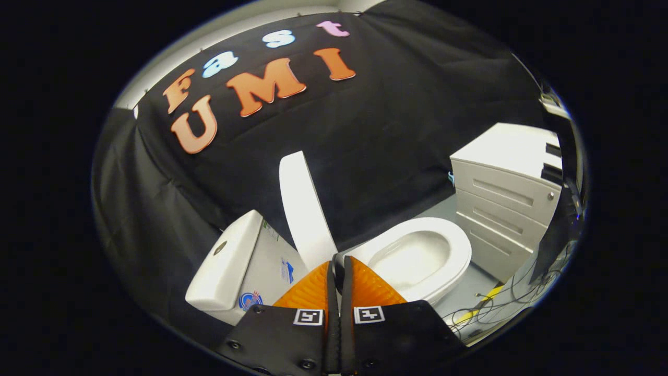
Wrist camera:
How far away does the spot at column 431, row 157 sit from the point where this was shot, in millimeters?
1030
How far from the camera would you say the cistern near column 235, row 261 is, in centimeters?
23.6
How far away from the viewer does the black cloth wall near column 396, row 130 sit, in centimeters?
92.6
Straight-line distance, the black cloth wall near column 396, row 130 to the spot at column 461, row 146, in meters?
0.607
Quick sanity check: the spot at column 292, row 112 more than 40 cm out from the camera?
Yes
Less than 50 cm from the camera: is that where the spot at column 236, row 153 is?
No
